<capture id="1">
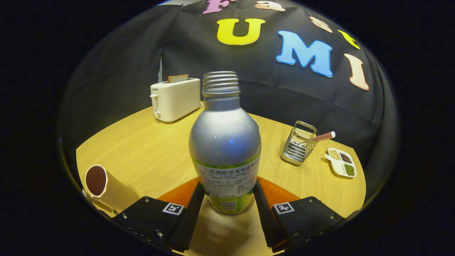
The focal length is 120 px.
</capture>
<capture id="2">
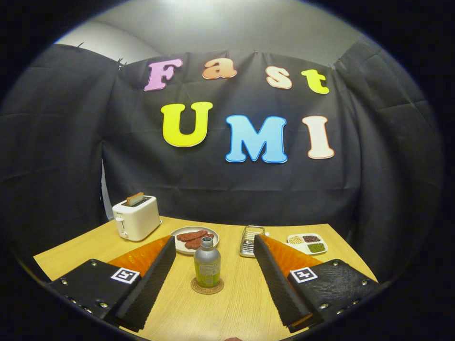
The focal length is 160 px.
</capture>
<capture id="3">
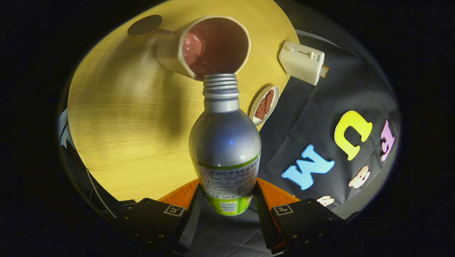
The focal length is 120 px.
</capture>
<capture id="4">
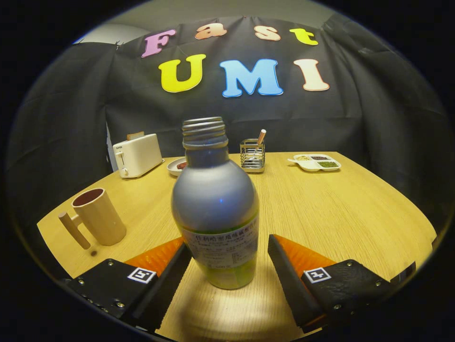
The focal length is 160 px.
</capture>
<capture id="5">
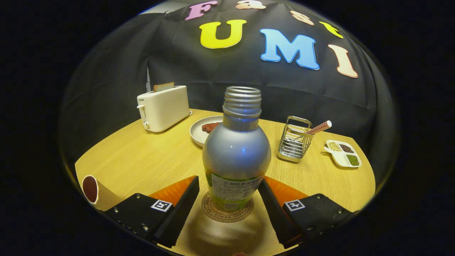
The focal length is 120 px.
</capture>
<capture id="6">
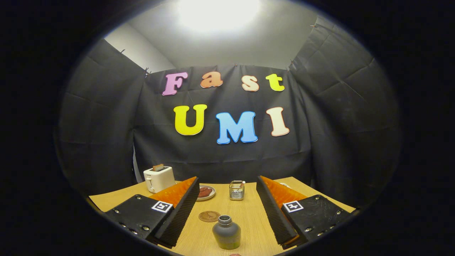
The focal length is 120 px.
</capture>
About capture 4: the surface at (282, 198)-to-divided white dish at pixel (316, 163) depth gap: 14.1 cm
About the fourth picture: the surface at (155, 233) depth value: 22.8 cm
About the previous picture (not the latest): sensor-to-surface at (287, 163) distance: 24.5 cm
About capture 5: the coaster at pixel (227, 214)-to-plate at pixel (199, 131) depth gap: 23.8 cm
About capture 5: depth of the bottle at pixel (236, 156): 7.5 cm
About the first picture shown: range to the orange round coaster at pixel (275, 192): 9.8 cm
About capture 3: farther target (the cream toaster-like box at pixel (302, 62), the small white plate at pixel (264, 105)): The small white plate
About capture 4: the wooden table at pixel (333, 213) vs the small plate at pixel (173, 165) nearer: The wooden table
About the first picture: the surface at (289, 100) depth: 50.9 cm
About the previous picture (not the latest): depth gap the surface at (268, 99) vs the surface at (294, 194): 45.8 cm
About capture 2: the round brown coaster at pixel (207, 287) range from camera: 27.6 cm
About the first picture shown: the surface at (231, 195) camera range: 9.7 cm
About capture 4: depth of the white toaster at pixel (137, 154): 54.5 cm
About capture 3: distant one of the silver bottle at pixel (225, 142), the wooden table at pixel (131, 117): The wooden table
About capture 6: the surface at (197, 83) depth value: 106.7 cm
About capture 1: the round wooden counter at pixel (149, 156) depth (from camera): 25.1 cm
